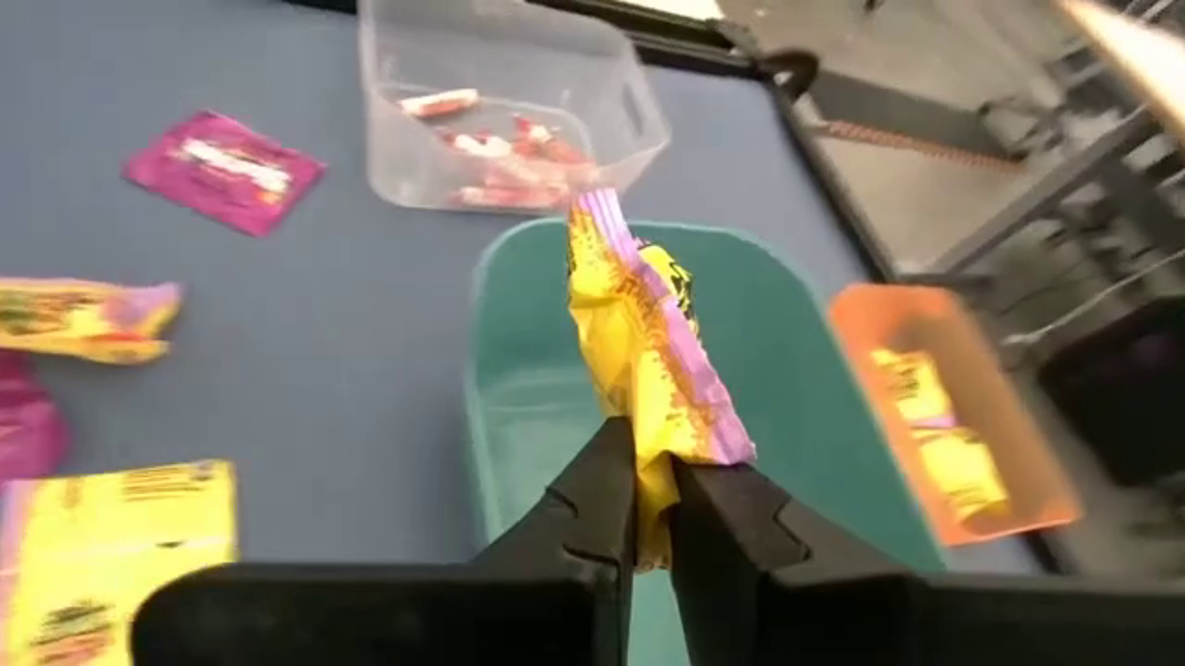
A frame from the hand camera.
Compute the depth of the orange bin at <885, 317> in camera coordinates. ~0.476 meters
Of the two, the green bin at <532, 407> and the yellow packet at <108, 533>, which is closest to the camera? The yellow packet
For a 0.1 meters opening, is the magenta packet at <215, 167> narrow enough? Yes
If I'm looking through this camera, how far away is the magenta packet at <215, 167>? ~0.352 meters
